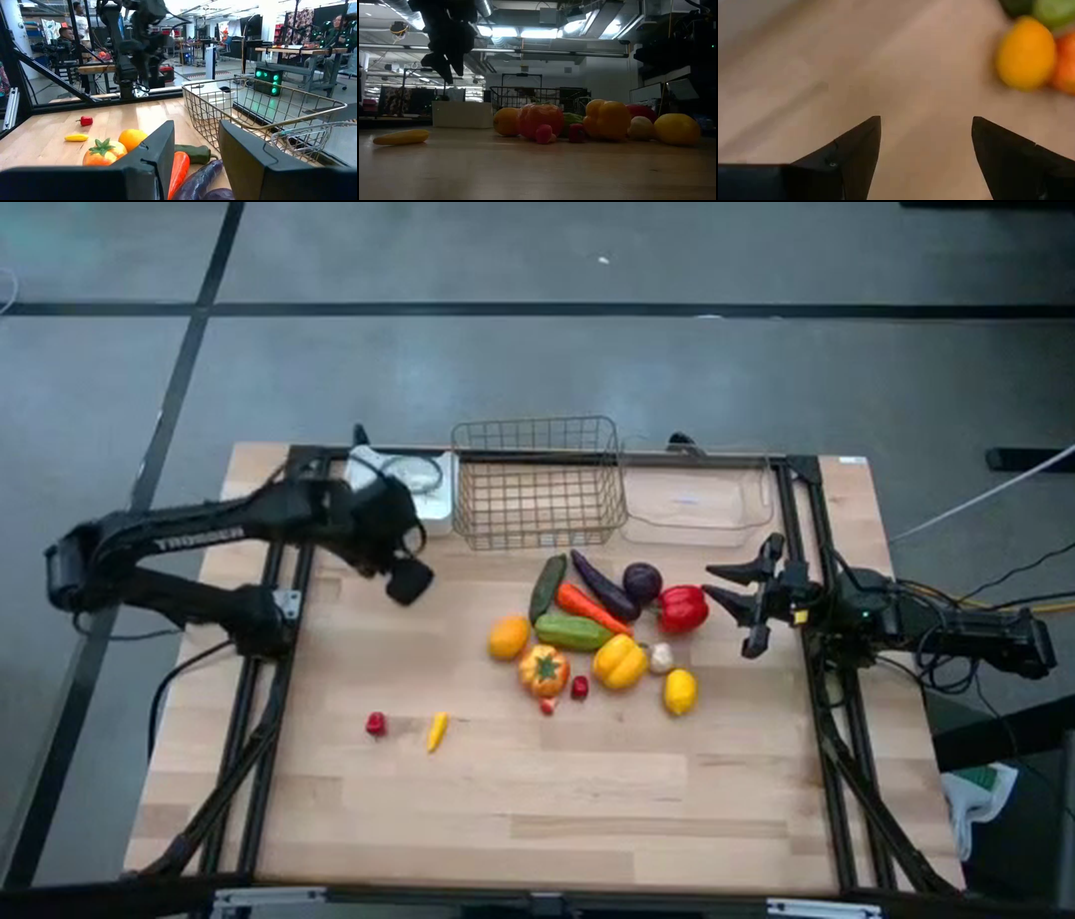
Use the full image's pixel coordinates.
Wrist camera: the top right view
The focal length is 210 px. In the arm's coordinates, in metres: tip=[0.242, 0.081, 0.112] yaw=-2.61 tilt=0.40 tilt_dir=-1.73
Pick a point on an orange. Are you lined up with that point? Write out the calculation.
Orange: at (1025, 53)
Going straight down, the gripper lands at: (882, 102)
Error right in the image ≈ 0.159 m
Error up in the image ≈ 0.055 m
Image right, in the arm's axes = (cos(yaw), sin(yaw)) = (cos(-2.61), sin(-2.61)) = (-0.862, -0.507)
Image up, in the arm's axes = (-sin(yaw), cos(yaw)) = (0.507, -0.862)
Move = error right × image right + error up × image up = 0.159 × (-0.862, -0.507) + 0.055 × (0.507, -0.862) = (-0.109, -0.128) m
New position = tip + move = (0.242, 0.081) + (-0.109, -0.128) = (0.133, -0.047) m
Distance to move = √((-0.109)² + (-0.128)²) = 0.168 m
Lined up (within 0.02 m)? 0.168 ≥ 0.02, so no
